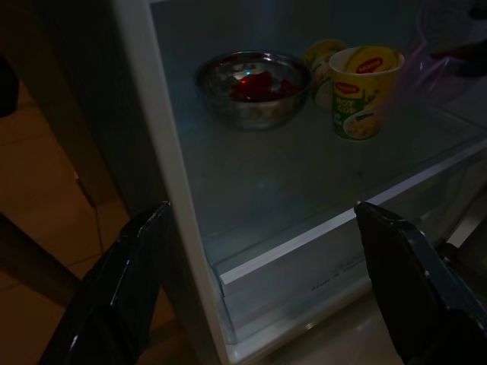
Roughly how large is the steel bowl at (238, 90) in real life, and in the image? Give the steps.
Physical span ≈ 16.3 cm
Edge pixels: (198, 90), (309, 90)
Span in pixels = 309 - 198 = 111 px
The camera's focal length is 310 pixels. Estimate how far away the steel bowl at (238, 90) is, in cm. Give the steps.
Depth = focal length * physical span / span in pixels = 310 * 16.3 / 111 = 45.5 cm
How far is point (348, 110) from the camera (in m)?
0.414
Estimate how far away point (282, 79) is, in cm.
50.1
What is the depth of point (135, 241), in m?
0.080
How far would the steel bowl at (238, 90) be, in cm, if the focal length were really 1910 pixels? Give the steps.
Depth = focal length * physical span / span in pixels = 1910 * 16.3 / 111 = 280.5 cm
